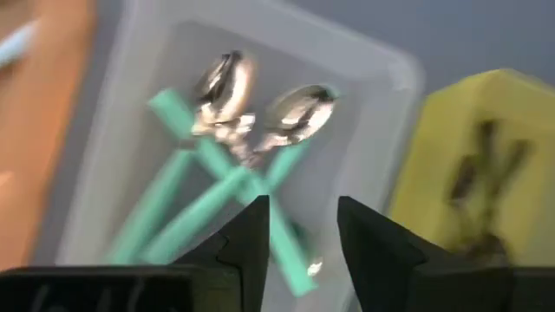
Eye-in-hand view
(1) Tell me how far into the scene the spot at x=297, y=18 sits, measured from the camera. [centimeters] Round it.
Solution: 24 cm
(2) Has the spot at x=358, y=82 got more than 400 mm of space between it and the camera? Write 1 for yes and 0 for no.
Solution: 0
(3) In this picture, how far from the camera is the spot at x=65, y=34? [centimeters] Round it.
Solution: 20 cm
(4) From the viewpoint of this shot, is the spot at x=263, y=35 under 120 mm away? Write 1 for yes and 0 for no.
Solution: 0
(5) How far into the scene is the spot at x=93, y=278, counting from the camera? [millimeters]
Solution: 34 mm
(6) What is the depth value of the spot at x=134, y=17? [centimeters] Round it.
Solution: 22 cm
